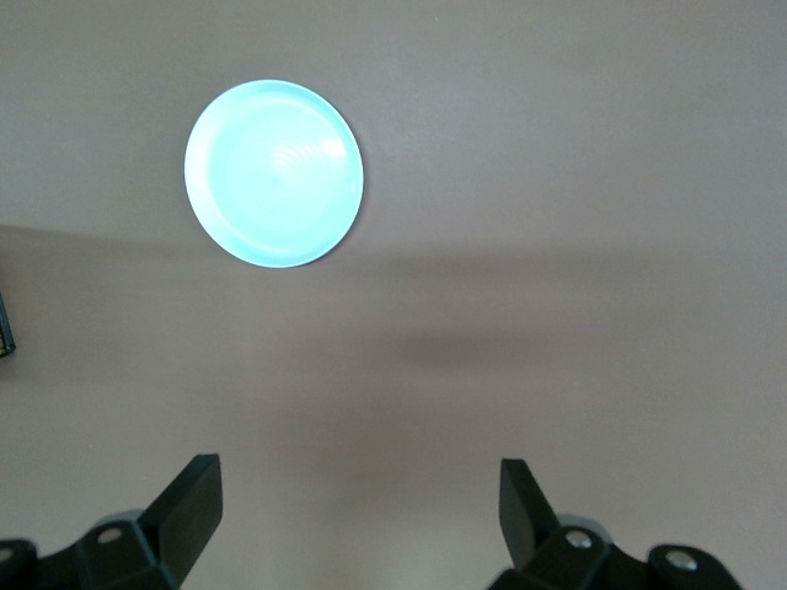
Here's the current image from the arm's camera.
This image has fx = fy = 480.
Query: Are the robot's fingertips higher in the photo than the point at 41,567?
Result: yes
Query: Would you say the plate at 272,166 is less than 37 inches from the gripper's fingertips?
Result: yes
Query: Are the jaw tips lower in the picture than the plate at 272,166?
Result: yes
